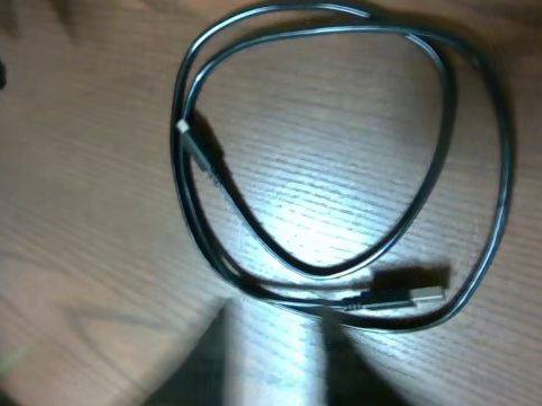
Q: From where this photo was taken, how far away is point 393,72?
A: 141 millimetres from the camera.
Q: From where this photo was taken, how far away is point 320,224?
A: 171 millimetres from the camera.
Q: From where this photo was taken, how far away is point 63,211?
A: 239 millimetres from the camera.
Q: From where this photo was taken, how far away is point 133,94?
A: 190 millimetres from the camera.
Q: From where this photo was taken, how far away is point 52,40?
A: 201 millimetres from the camera.
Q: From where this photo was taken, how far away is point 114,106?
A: 197 millimetres from the camera.
